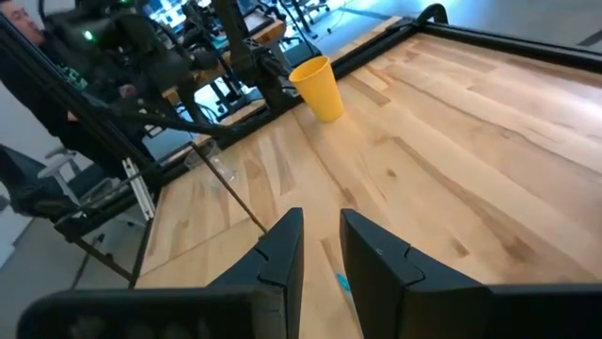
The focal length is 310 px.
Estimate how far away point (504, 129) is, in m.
0.390
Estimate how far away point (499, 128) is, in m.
0.396
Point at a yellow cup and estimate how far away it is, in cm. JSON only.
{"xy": [316, 92], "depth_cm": 56.6}
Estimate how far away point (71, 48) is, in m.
0.398
